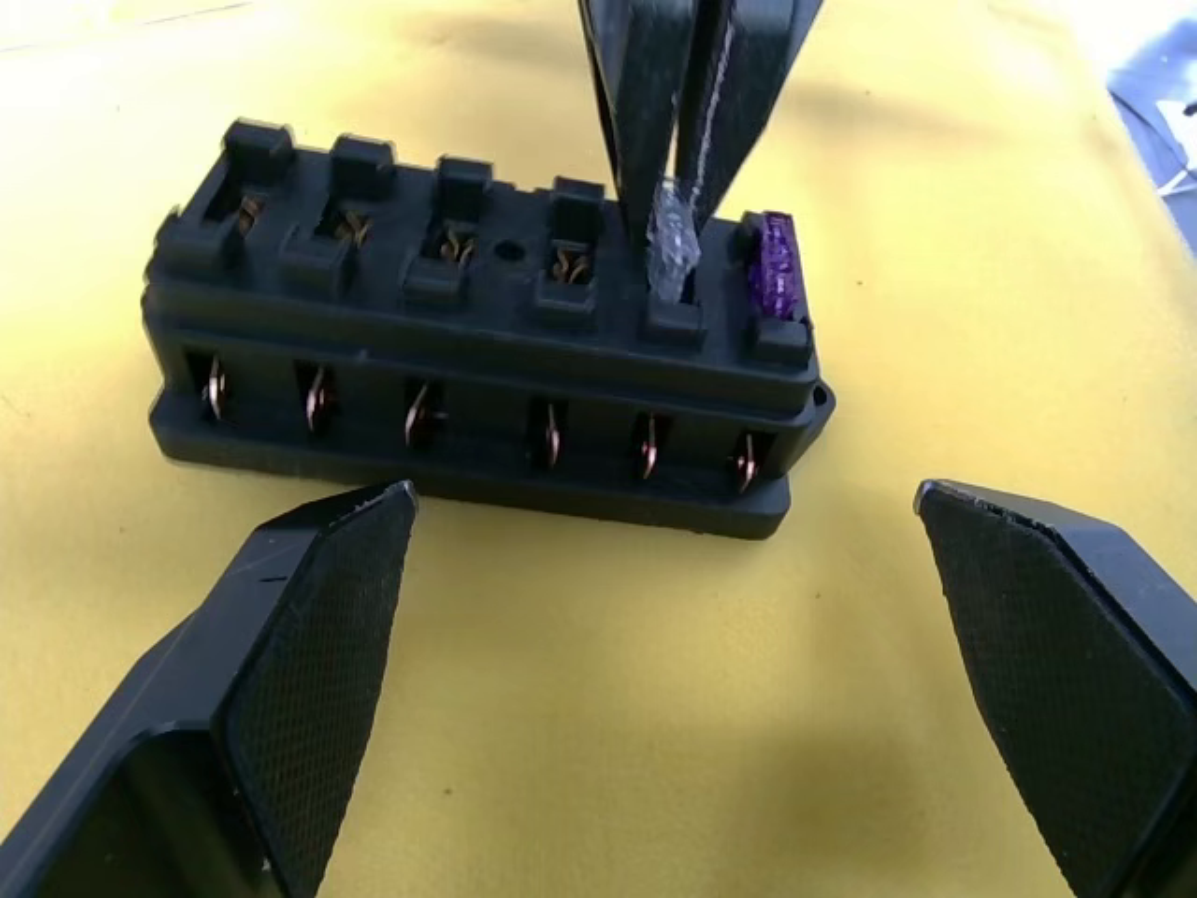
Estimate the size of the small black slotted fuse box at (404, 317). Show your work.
Real size ≈ 8.7 cm
Endpoints: (147, 281), (817, 375)
Size in the image = √((817 − 147)² + (375 − 281)²) = 677 px
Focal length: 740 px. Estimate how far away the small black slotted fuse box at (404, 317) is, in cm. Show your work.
Distance from the camera = focal length × real size / size in the image = 740 × 8.7 / 677 = 9.5 cm
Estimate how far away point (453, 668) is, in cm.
9.7
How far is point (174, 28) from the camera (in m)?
0.173
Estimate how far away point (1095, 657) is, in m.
0.066
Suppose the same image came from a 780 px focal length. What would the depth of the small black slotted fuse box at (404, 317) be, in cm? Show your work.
Distance from the camera = focal length × real size / size in the image = 780 × 8.7 / 677 = 10.0 cm
